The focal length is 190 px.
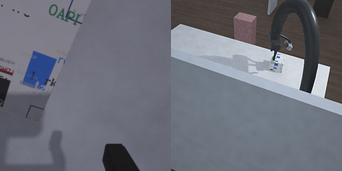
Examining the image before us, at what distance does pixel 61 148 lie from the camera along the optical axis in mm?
235

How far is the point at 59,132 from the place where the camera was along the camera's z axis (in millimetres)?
223

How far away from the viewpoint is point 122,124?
0.766 feet

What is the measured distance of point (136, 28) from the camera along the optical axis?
0.613 ft

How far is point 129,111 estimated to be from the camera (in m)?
0.227

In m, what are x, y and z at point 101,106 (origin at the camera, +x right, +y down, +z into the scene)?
(0.016, 0.023, 0.217)

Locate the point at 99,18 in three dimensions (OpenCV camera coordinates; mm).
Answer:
(11, -57, 176)

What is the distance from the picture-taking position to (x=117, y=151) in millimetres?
86

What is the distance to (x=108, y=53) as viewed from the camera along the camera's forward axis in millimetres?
192

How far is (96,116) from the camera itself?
8.74 inches

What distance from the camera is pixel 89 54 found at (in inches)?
7.41
